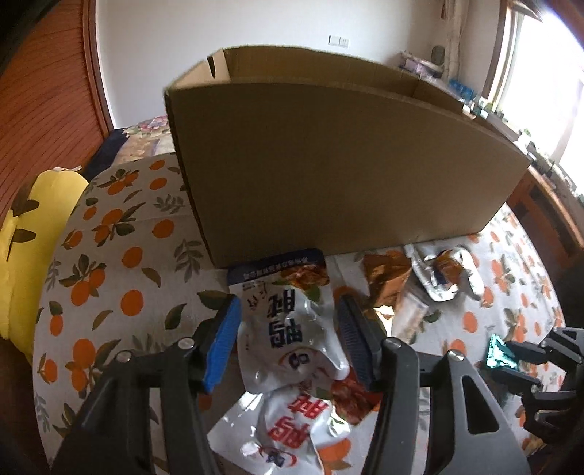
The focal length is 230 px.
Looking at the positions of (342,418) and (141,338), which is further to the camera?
(141,338)

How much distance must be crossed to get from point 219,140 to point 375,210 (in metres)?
0.099

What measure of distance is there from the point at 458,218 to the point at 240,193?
192mm

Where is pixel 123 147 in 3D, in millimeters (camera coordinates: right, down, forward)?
(-639, -362, 628)

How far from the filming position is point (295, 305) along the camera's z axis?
124mm

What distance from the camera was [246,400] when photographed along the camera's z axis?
3.90 inches

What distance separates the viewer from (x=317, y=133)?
8.2 cm

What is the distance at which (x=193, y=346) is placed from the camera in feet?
0.238

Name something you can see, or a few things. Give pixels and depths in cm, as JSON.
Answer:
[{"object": "white snack pouch", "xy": [292, 329], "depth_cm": 11.3}, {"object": "orange-print bedspread", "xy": [120, 234], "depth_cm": 16.5}, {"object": "cardboard box", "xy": [328, 160], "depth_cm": 9.4}]

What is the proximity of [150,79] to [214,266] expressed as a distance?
1.959 metres

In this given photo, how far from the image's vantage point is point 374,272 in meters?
0.141

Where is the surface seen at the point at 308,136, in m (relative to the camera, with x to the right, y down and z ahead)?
(0.007, -0.042, 0.082)

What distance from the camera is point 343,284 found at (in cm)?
15.7

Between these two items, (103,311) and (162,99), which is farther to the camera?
(162,99)

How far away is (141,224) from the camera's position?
17.3 cm

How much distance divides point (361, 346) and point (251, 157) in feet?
0.291

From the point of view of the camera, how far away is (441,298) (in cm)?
14.1

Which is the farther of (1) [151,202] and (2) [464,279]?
(1) [151,202]
